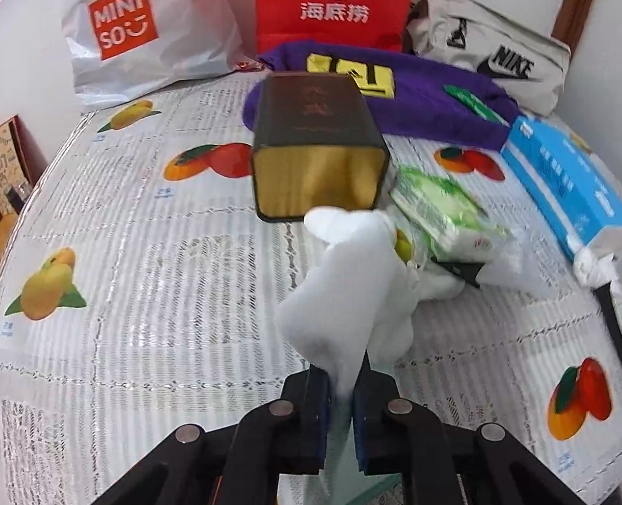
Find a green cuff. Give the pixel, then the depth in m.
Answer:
[342,494], 0.090 m

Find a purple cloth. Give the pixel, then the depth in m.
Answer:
(431, 97), 0.344 m

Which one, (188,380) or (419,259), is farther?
(419,259)

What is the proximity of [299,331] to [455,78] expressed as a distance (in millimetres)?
481

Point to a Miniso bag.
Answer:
[141,29]

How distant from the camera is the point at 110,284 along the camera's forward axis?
6.58 inches

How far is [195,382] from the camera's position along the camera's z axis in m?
0.136

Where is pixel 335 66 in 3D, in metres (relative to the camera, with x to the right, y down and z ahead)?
(0.025, -0.236, 0.328)

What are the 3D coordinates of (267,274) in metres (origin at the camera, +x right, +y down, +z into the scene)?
(-0.026, 0.013, 0.177)

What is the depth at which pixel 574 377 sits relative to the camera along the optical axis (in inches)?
5.26

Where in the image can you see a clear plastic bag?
(509, 265)

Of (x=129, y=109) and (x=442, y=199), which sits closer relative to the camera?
(x=442, y=199)

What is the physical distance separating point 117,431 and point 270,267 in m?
0.133

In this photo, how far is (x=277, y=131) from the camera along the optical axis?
0.534 ft

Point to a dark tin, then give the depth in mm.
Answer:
(318, 151), 160 mm

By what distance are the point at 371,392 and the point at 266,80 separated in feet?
0.757

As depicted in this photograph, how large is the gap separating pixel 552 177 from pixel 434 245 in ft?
0.571

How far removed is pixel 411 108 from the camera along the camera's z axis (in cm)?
25.5

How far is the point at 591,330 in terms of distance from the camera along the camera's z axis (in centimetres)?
15.4

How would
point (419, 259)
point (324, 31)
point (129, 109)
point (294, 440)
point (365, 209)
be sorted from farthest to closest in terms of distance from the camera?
point (324, 31) > point (129, 109) > point (365, 209) > point (419, 259) > point (294, 440)

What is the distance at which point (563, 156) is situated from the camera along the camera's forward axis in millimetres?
201

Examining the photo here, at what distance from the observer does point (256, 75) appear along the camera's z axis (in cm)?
36.3

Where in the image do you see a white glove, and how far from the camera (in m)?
[347,303], 0.098 m
